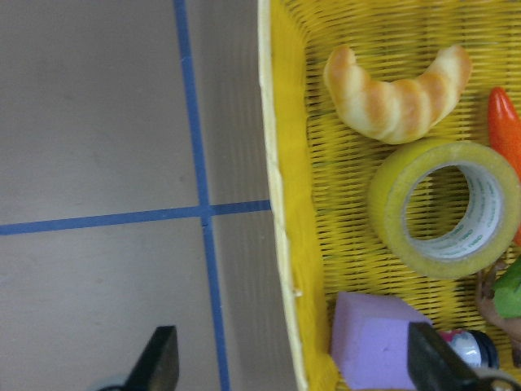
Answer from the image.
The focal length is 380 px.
**For a person standing where the camera is and facing the same way, which hand, left or right, is nearer to the croissant?**
Right

**Which side of the croissant would you tap to send it away from the middle of the picture, right or left?**
Left

**Discarding the one that sits higher in the picture, which of the croissant or the purple block near (374, 338) is kept?**
The purple block

**If the gripper moves right in the camera's view, relative to the purple block near (374, 338) is it heading away from it or toward it?**
Toward it

